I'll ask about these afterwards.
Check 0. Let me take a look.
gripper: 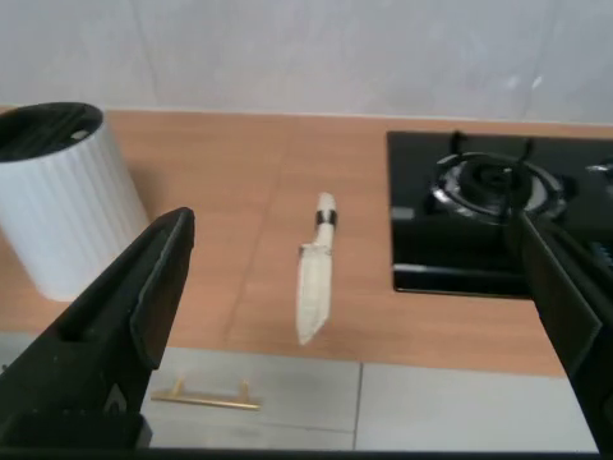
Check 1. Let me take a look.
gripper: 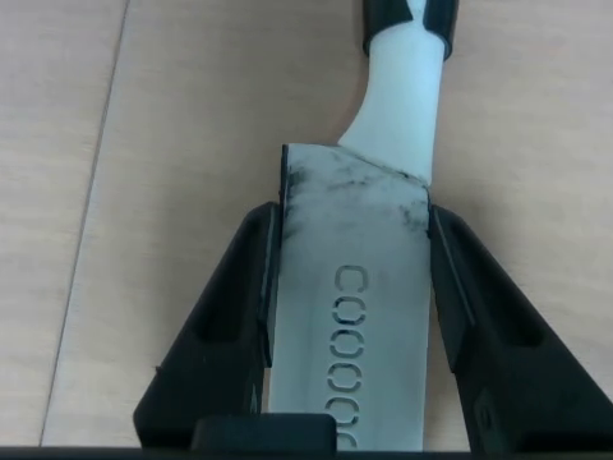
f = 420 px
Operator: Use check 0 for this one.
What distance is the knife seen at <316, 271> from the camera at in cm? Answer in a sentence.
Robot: The estimated depth of the knife seen at <316, 271> from the camera is 54.1cm.
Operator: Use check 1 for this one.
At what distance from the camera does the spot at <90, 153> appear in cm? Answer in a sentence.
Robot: Along the camera's viewing axis, the spot at <90, 153> is 14.3cm out.
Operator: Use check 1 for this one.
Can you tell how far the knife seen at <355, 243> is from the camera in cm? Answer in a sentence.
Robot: The estimated depth of the knife seen at <355, 243> from the camera is 11.8cm.
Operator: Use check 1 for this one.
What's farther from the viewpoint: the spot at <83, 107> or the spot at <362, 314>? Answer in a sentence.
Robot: Given the spot at <83, 107> and the spot at <362, 314>, the farther one from the lens is the spot at <83, 107>.
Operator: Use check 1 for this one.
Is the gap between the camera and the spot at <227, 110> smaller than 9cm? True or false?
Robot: False
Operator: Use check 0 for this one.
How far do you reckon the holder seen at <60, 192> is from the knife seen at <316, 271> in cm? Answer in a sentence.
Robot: Going straight from the holder seen at <60, 192> to the knife seen at <316, 271> covers 29.7cm.
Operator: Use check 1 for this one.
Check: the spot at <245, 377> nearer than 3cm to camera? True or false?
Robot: False
